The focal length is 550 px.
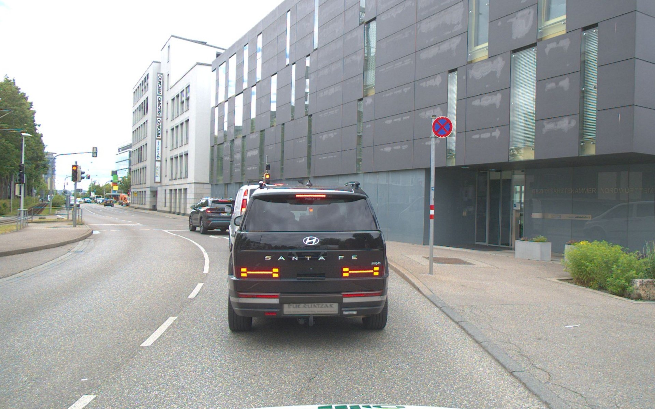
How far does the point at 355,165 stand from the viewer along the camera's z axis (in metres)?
25.3

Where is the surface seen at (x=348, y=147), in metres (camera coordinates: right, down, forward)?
(0.72, -2.41, 25.94)

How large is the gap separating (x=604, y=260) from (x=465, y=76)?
32.5 ft

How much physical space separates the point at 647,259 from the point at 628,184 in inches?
254

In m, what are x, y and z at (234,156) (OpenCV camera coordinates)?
(-7.63, -3.28, 42.63)

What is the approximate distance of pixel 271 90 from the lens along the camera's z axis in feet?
116

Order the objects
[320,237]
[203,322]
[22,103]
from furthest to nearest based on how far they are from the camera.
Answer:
1. [22,103]
2. [203,322]
3. [320,237]

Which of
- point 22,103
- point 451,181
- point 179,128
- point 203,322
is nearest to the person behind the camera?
point 203,322

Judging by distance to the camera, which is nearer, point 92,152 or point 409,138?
point 409,138

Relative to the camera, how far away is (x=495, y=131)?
17.2 meters

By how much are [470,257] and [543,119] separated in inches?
171

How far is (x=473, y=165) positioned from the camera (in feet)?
61.0

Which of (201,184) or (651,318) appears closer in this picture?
(651,318)

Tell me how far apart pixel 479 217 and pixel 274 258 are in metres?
17.4

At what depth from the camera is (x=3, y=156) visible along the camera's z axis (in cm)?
5304

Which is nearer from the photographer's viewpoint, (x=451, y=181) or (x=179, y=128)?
(x=451, y=181)

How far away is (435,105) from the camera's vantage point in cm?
2008

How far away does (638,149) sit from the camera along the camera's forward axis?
518 inches

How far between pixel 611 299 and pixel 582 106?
278 inches

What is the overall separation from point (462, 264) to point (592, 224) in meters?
7.12

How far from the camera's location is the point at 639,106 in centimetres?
1314

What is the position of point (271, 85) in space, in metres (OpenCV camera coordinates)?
(-3.98, -7.16, 35.58)

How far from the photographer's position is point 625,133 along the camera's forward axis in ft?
43.5
